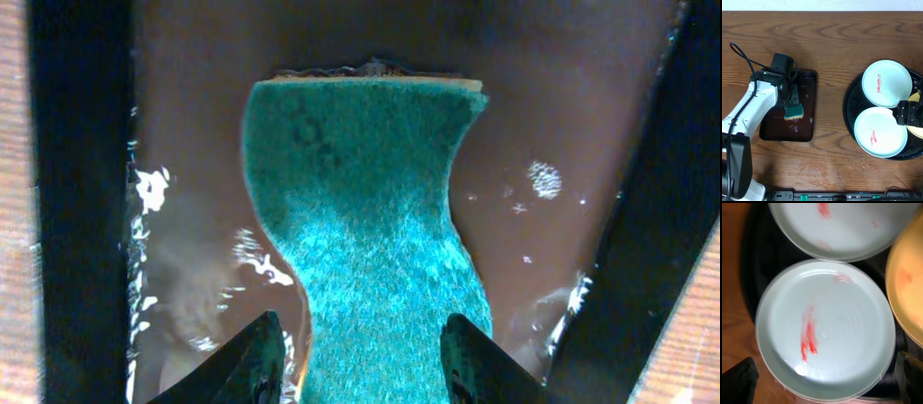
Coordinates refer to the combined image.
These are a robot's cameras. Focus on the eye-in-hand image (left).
Find the depth of the sponge at (371, 192).
Approx. 12.9 cm
checking depth order, pixel (560, 373) or pixel (377, 171) nearer the camera?
Pixel (377, 171)
From where this photo was taken, how far away is pixel (444, 34)?
Approx. 12.2 cm
Please compute the straight-line distance between pixel (659, 98) and the sponge at (371, 192).
Approx. 10.7 cm
What depth does the camera see pixel (52, 159) at?
Approx. 9.6 cm
Checking: how far is pixel (201, 47) from my camera right now?
Approx. 11.9 cm
pixel (659, 98) vs pixel (79, 198), which is further away
Pixel (659, 98)
How far would I have to move to get from pixel (201, 47) to pixel (377, 171) in a straight line?
Approx. 7.1 cm
